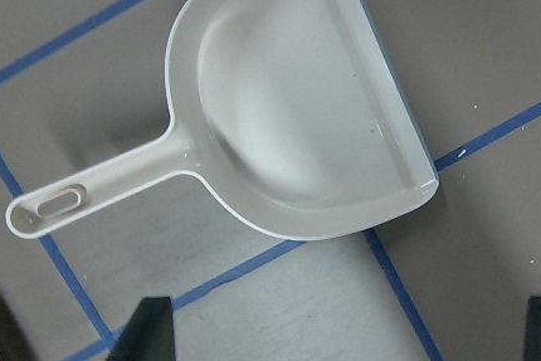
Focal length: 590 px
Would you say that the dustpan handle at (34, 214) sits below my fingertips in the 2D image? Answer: No.
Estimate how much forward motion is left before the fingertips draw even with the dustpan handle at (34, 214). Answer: 9.1 inches.
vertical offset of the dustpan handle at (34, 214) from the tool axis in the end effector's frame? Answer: Down 1.9 inches.
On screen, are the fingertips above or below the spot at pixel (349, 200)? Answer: Below.
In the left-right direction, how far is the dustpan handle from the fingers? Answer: Left 8.0 inches.
